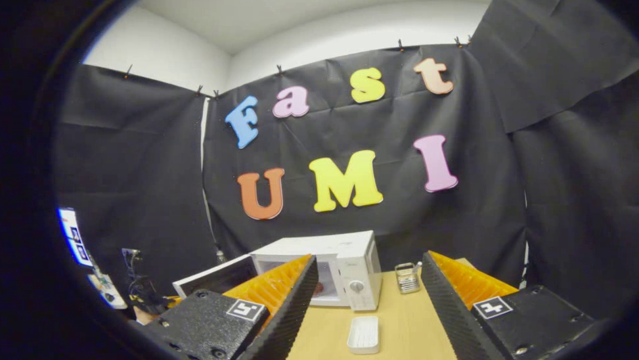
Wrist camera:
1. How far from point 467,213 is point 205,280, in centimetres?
111.6 centimetres
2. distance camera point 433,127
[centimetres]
90.6 centimetres
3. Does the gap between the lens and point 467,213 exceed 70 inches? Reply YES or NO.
NO
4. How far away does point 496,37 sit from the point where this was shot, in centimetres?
50.0 centimetres
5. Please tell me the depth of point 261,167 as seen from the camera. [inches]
47.3 inches
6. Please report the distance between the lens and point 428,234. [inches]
34.5 inches
